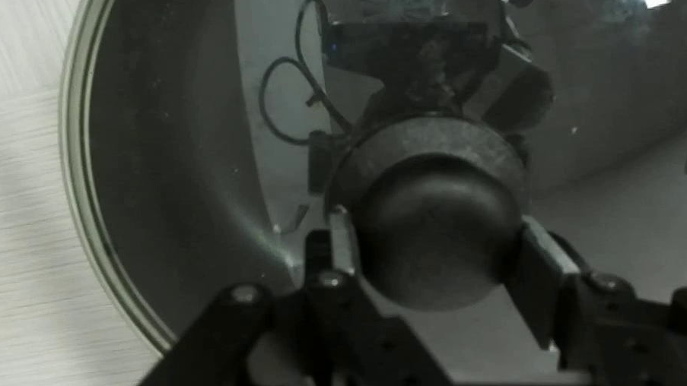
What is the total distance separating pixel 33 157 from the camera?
0.314 meters

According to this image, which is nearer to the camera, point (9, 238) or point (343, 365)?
point (343, 365)

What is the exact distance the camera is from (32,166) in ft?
1.038

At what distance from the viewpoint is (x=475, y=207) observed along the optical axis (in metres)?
0.151

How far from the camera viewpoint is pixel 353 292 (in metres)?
0.122

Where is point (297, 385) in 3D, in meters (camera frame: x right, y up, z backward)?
(-0.010, -0.042, -0.121)

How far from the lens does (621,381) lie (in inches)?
3.56

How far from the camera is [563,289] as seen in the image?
133mm

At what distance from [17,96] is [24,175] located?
0.047 metres

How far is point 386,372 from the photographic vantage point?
0.298 ft

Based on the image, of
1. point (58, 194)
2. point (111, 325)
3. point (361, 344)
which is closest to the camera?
point (361, 344)

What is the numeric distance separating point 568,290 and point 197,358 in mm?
85

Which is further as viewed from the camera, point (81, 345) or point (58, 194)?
point (81, 345)

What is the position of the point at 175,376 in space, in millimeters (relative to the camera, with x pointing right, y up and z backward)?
(-29, -31, -94)

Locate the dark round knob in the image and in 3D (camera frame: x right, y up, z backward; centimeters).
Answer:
(443, 254), at (2.7, -1.7, -15.4)

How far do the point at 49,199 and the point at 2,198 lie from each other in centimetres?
2.8

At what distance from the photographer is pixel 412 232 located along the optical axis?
152 mm
